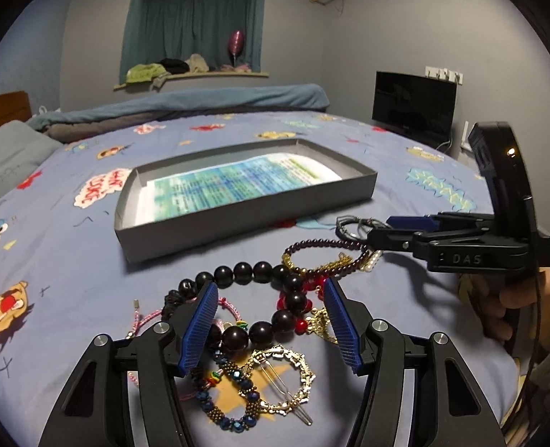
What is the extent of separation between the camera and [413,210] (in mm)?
249

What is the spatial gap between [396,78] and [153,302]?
1861 millimetres

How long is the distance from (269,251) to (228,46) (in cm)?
302.5

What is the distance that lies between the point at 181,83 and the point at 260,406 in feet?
7.908

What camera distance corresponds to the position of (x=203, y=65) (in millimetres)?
1852

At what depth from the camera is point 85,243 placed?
17.7 centimetres

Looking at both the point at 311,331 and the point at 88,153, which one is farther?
the point at 88,153

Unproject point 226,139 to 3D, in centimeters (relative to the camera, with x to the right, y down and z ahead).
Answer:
(-12.7, -22.2, 54.5)

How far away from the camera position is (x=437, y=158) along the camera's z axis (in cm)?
53.5

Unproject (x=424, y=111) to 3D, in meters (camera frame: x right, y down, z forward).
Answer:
(1.024, -0.771, 1.111)

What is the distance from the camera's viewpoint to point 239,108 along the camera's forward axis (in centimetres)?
105.9

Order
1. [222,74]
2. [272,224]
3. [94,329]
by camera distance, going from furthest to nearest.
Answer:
[222,74] > [272,224] > [94,329]

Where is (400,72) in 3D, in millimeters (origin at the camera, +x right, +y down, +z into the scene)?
(1055, -1271, 1304)

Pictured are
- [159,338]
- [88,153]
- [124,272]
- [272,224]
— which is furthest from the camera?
[88,153]

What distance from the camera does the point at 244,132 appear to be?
617 mm

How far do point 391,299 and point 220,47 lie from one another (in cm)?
311.1

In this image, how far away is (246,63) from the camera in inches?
79.65

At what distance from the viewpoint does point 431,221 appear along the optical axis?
183 millimetres

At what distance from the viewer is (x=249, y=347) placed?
0.111 m

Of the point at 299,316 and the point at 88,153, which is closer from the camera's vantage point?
the point at 299,316

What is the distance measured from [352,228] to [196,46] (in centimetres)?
299.1

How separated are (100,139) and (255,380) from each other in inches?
38.94
